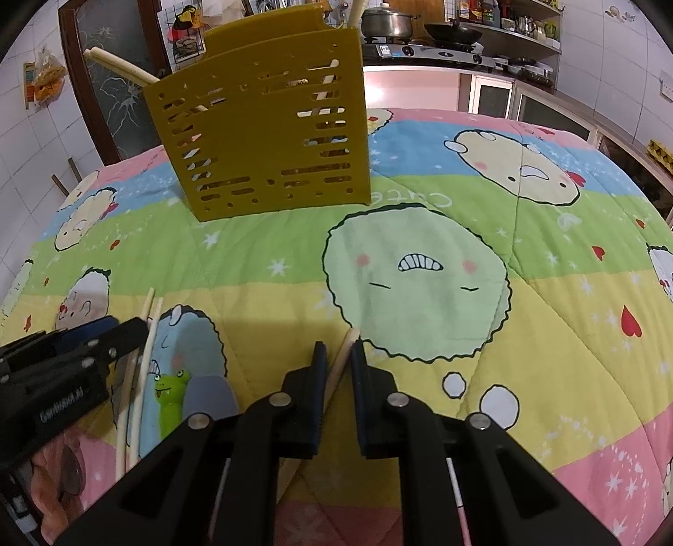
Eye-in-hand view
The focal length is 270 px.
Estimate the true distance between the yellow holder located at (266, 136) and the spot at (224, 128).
I'd say 31 millimeters.
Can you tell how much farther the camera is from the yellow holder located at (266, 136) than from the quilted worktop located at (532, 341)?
It's 47 millimeters farther away.
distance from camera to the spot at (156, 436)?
Depth: 98 millimeters.
